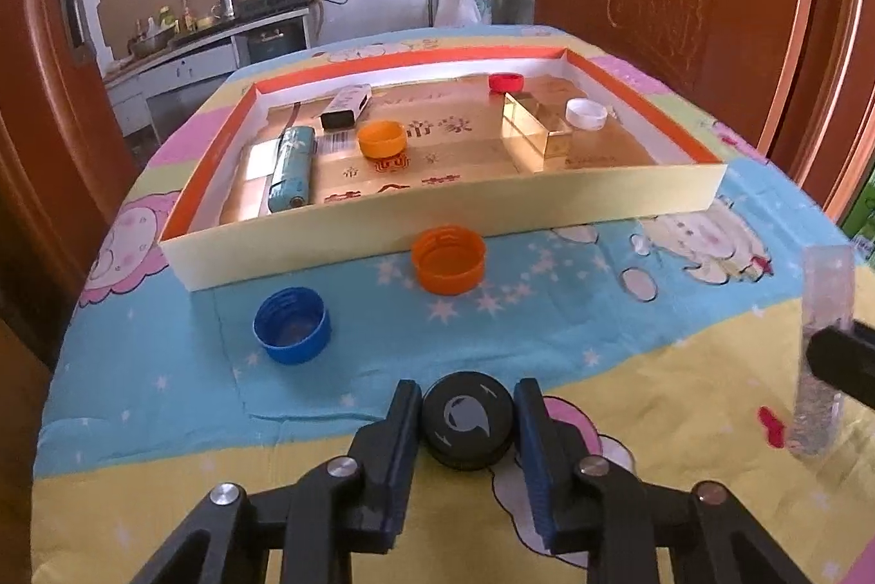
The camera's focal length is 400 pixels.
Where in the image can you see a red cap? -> (506, 82)
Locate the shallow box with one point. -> (323, 235)
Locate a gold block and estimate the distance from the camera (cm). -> (536, 131), 23.2 cm
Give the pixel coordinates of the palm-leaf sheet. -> palm-leaf sheet not visible
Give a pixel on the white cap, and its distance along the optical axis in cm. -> (586, 113), 25.5 cm
